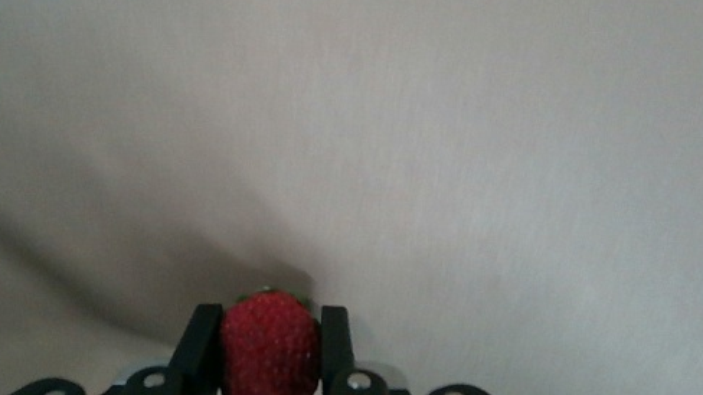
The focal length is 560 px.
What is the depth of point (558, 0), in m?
0.161
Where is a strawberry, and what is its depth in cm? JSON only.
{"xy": [270, 333], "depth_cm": 13.7}
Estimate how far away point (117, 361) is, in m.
0.159
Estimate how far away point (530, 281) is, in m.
0.171
